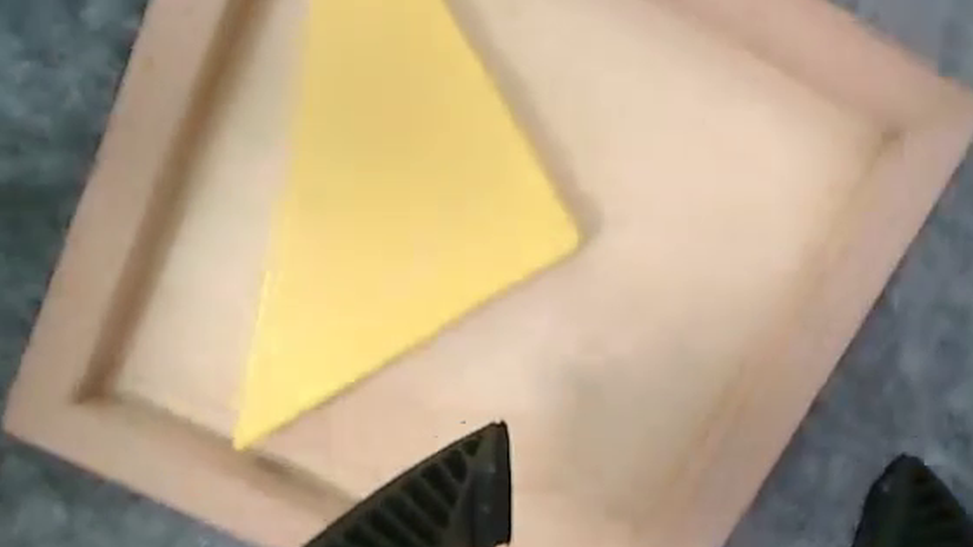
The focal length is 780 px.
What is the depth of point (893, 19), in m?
0.13
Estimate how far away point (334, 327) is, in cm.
13.5
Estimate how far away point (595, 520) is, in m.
0.14
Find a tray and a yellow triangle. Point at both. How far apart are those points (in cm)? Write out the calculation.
Tray: at (751, 153), depth ≈ 13.0 cm
Yellow triangle: at (419, 209), depth ≈ 13.0 cm
Offset in the image plane ≈ 5.6 cm
Depth offset = 13.0 − 13.0 = 0.0 cm
Total distance = √(offset in the image plane² + depth offset²) = √(5.6² + 0.0²) = 5.6 cm
